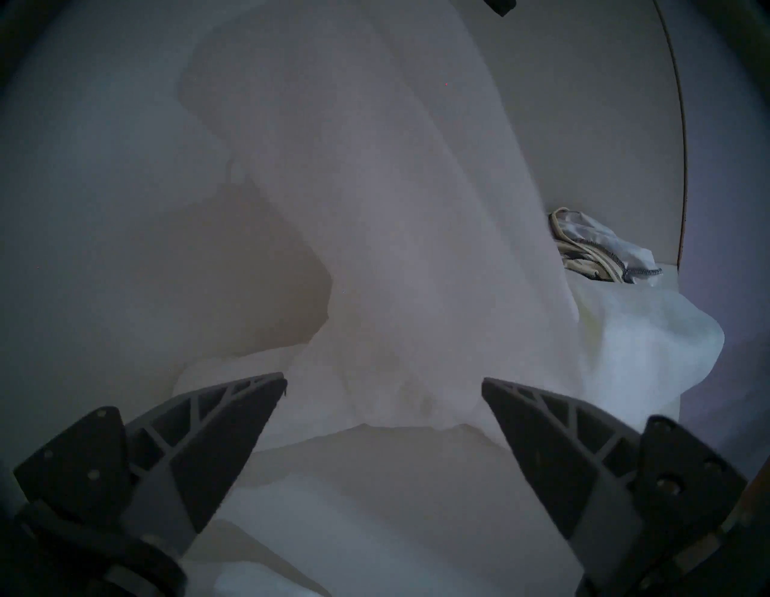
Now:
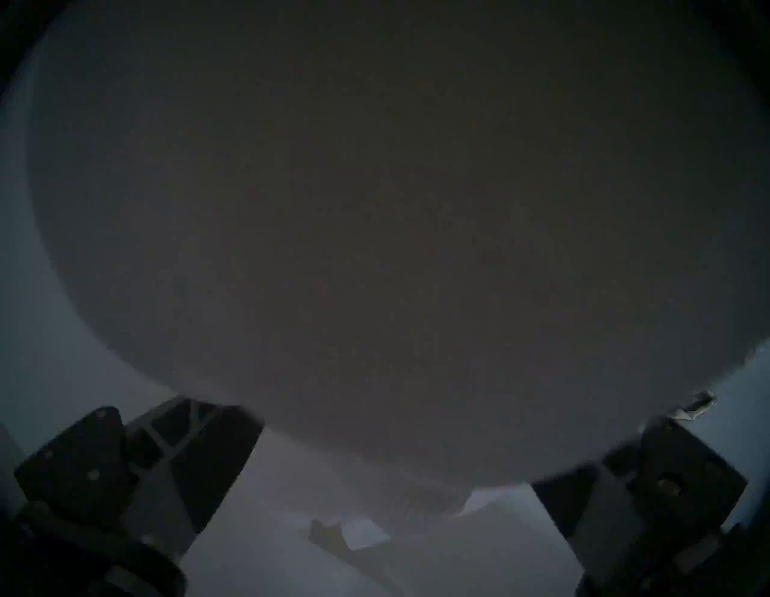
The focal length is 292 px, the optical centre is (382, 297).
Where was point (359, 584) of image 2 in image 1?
[280, 492]
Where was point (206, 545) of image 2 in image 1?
hidden
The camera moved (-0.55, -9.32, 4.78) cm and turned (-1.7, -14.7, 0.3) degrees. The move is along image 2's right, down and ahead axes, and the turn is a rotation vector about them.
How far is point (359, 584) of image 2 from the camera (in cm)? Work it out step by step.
In image 1: (280, 492)
Lens distortion: too large to triangulate
Depth by eye ≈ 23.3 cm
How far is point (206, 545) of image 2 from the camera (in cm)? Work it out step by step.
In image 1: hidden, so can't triangulate
Depth by eye ≈ 30.5 cm
